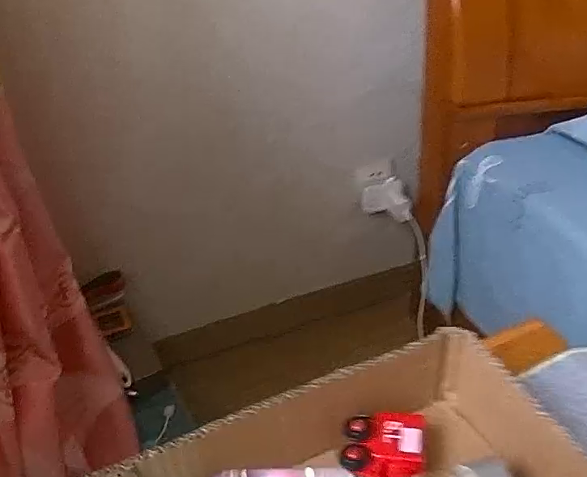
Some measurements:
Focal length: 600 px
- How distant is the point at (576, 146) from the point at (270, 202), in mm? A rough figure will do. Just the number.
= 585
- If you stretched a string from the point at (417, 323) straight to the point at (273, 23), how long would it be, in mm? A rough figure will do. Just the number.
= 705
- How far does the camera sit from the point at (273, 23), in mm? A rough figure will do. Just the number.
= 994
